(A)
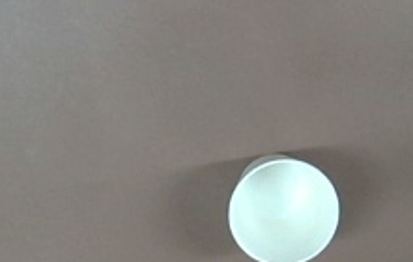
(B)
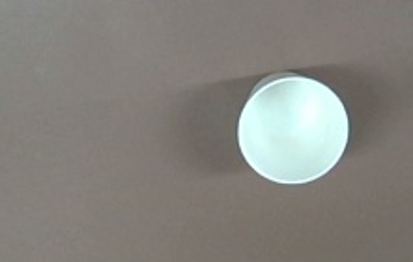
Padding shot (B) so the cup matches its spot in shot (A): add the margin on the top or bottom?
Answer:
top
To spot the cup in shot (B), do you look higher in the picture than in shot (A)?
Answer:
yes
